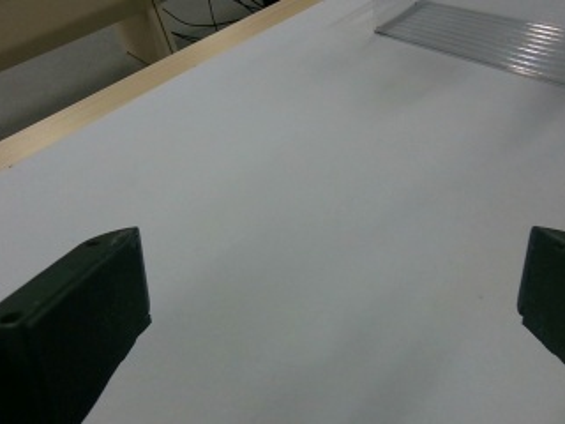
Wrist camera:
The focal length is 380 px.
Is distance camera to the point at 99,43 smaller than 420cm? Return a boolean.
true
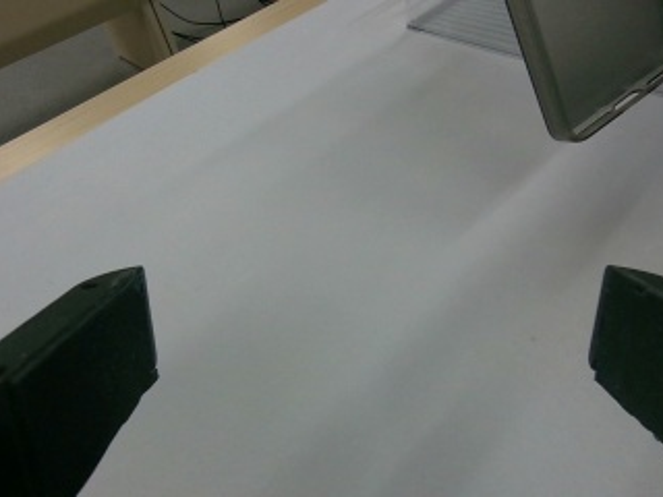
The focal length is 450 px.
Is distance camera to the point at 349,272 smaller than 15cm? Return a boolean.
false
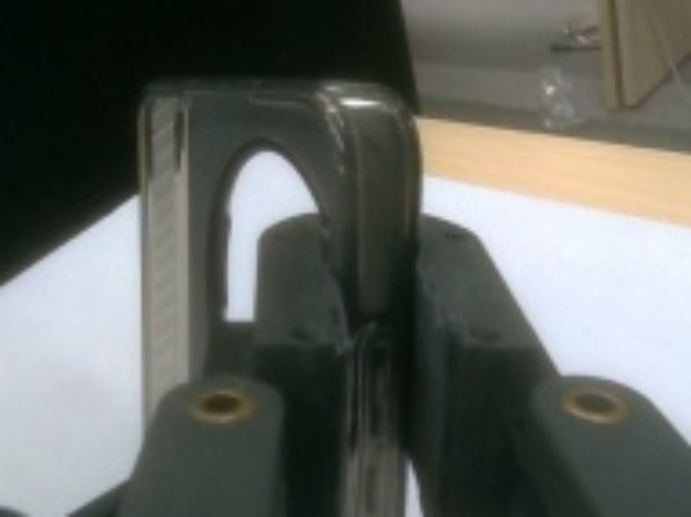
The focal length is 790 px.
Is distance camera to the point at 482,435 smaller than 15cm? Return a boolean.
true
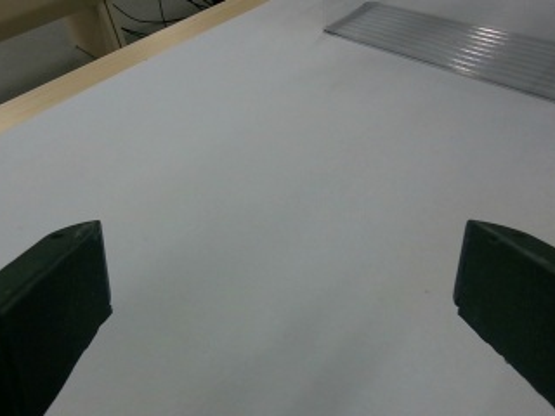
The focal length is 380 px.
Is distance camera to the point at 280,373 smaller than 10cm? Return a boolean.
false
